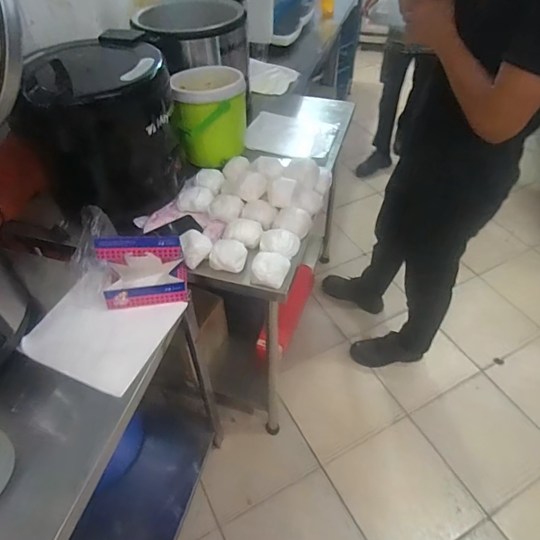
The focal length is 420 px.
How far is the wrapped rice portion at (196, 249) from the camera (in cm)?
103.3
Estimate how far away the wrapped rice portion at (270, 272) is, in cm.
99.6
